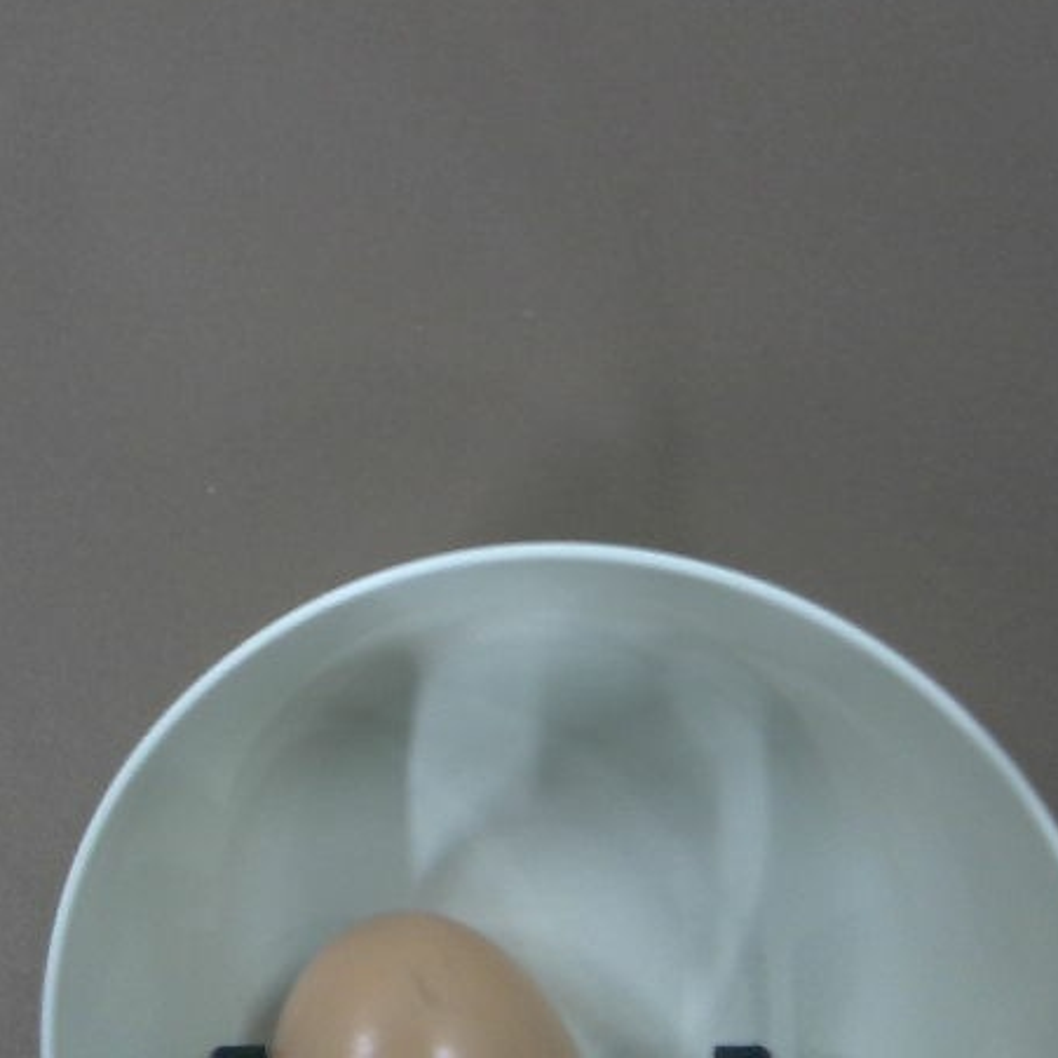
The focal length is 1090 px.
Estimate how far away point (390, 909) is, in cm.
16.0
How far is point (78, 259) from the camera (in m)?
0.17
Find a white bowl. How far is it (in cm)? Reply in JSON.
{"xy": [636, 763], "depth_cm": 15.6}
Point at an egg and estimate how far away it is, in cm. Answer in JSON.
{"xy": [414, 986], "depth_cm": 14.7}
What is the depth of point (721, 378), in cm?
16.2
